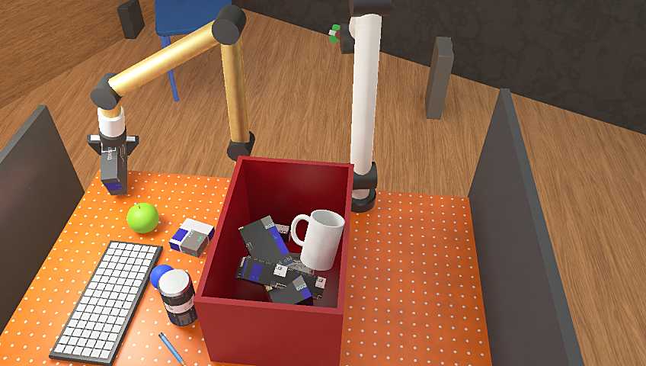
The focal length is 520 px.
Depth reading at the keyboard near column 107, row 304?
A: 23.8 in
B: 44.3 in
B: 44.3 in
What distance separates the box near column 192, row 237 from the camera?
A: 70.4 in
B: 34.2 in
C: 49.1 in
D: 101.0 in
C: 49.1 in
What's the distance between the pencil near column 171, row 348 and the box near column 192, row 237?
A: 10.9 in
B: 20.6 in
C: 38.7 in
A: 10.9 in
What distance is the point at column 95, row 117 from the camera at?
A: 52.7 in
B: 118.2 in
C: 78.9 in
B: 118.2 in
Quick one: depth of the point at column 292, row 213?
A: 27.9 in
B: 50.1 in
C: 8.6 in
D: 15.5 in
B: 50.1 in
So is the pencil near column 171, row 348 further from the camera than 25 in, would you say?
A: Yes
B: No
A: Yes
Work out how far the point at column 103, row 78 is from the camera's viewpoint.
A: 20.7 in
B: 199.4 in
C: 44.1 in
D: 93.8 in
C: 44.1 in
